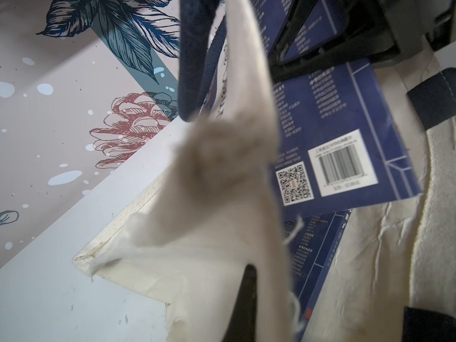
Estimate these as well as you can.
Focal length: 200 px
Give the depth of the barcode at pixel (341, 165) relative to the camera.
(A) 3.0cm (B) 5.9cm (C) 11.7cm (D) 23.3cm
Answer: C
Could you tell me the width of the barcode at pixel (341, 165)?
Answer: 2.1cm.
